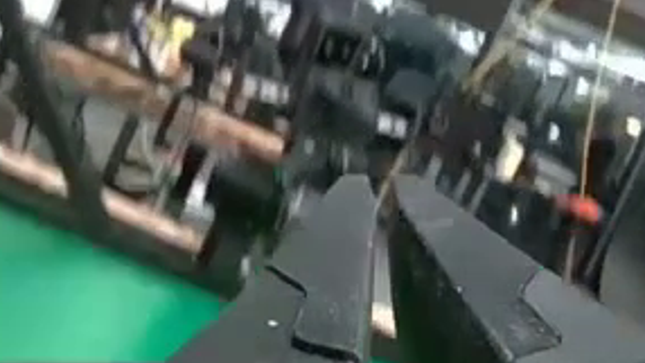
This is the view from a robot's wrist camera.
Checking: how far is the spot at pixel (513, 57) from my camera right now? 4.56 m
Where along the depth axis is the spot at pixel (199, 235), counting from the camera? 0.96 m
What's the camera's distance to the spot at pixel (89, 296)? 0.80 m
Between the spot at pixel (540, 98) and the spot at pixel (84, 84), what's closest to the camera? The spot at pixel (84, 84)
